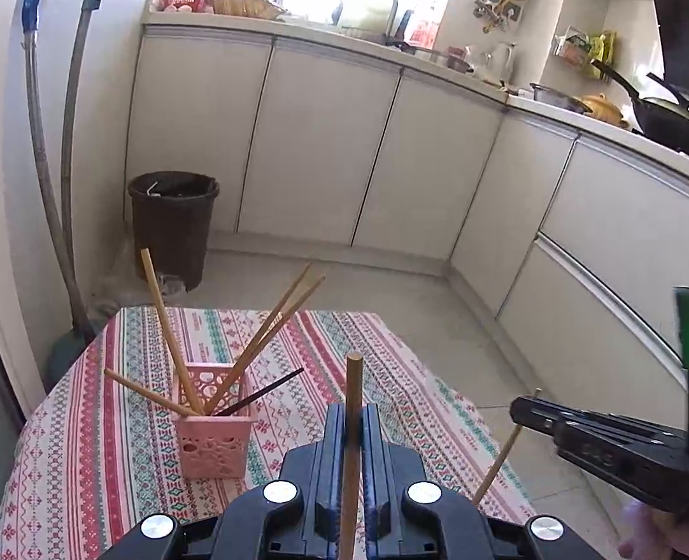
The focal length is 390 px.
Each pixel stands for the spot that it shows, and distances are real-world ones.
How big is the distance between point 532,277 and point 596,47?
118.2 cm

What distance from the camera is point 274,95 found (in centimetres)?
108.5

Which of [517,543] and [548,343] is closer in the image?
[517,543]

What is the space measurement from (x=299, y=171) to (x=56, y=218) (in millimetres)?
845

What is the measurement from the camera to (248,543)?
0.057 metres

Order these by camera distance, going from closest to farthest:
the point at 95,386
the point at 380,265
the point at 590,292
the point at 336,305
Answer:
the point at 95,386, the point at 590,292, the point at 336,305, the point at 380,265

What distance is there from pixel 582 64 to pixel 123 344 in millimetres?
1888

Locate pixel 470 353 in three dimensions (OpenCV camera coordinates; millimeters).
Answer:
(392, 226, 1166)

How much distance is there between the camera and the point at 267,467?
390mm

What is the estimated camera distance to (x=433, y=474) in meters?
0.430

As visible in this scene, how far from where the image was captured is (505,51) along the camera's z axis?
149.0 centimetres

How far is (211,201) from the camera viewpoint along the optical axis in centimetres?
100.1

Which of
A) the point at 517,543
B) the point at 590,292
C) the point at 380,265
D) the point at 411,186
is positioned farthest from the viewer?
the point at 380,265

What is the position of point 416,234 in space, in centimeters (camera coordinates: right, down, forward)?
(26.6, -17.2, 143.8)

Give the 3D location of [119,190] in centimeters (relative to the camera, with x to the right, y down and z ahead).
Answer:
(-69.9, -29.5, 106.1)

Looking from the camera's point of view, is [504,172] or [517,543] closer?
[517,543]

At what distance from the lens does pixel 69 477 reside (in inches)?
11.69

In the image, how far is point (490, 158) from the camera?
131.2cm

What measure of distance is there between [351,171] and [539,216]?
61.1cm

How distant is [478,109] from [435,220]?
0.446 metres

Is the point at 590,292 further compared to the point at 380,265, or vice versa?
the point at 380,265

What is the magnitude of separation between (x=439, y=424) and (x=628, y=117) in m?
1.513

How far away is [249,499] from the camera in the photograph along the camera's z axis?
71 millimetres
